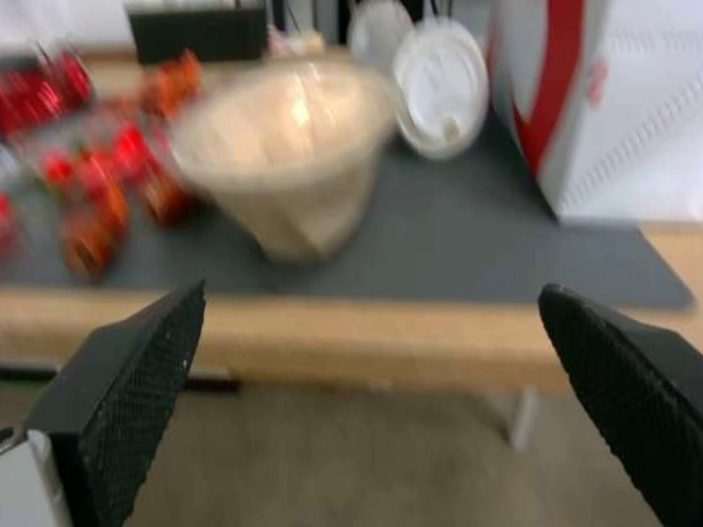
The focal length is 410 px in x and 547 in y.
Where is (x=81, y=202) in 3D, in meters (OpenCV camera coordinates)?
(-0.234, -0.040, 0.342)

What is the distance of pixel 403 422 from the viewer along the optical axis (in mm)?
1182

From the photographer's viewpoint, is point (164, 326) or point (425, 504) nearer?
point (164, 326)

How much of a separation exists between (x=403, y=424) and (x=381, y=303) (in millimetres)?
993

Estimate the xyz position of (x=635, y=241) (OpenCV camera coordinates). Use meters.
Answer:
(0.199, -0.011, 0.291)

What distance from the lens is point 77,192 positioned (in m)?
0.34

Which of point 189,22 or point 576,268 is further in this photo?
point 189,22

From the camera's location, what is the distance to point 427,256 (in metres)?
0.28

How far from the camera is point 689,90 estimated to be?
0.27 meters

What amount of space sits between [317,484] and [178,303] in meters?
1.04

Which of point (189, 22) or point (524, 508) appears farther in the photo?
point (524, 508)

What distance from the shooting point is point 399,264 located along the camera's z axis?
0.916ft

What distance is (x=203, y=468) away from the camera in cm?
107.0

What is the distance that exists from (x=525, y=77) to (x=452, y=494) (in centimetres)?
88.7

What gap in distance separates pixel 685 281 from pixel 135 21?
79.4cm

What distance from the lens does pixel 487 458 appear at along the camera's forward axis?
110.9 centimetres

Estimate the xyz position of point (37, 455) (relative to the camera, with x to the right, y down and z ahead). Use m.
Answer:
(-0.051, 0.023, 0.063)

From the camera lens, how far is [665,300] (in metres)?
0.24

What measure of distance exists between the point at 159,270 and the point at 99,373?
0.22 metres

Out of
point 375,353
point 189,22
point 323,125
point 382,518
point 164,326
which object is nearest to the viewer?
point 164,326

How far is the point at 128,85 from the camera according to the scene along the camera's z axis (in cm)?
64.5

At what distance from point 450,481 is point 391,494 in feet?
0.52

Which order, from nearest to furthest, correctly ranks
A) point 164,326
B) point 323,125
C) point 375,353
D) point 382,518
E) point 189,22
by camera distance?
point 164,326
point 375,353
point 323,125
point 189,22
point 382,518
